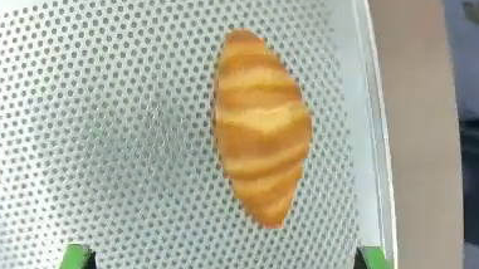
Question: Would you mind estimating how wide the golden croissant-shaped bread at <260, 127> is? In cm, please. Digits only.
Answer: 7.0

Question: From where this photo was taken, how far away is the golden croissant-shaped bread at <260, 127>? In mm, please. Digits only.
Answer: 305

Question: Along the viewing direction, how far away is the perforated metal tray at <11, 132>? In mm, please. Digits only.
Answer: 329

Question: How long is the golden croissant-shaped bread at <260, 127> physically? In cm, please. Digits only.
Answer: 13.9

